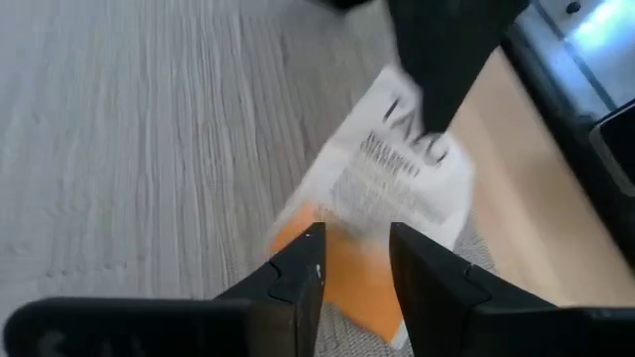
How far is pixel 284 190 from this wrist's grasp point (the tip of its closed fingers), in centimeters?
3.7

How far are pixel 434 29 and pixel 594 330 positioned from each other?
0.334 ft

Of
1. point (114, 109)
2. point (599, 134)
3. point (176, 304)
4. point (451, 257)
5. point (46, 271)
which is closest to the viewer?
point (176, 304)

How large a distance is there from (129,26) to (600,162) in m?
0.248

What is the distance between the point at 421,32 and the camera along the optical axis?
11.1cm

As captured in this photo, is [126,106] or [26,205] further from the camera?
[126,106]

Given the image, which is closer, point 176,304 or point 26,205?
point 176,304

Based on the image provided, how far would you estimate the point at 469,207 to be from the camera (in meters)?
0.148

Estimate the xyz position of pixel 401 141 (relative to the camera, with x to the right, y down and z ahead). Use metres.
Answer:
(0.031, -0.015, 0.121)

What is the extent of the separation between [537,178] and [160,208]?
18.0 centimetres

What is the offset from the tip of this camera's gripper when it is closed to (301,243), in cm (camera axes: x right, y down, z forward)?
(-1.5, -0.3, -2.3)

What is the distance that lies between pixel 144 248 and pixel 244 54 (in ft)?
0.345

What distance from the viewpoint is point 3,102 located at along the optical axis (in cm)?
12.5

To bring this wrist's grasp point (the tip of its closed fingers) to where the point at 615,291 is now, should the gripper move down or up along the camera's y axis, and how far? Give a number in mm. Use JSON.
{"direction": "down", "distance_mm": 31}

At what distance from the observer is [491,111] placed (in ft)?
0.600

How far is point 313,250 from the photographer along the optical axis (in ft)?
0.273

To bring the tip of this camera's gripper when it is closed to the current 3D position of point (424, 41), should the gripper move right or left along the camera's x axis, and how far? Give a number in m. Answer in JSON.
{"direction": "right", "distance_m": 0.026}

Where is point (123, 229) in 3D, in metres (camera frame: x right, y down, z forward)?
(-0.070, 0.017, 0.113)

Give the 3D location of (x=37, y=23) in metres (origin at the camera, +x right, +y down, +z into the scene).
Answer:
(-0.130, -0.073, 0.146)

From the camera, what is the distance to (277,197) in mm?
130

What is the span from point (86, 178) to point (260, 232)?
67 millimetres

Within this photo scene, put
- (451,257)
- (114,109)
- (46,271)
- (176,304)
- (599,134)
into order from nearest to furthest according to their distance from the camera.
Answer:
(176,304)
(451,257)
(46,271)
(114,109)
(599,134)

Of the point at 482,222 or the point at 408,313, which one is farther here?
the point at 482,222

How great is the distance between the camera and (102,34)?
0.151m

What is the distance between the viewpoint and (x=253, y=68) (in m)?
0.160

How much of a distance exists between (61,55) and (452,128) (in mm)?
190

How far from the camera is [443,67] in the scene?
11.6 cm
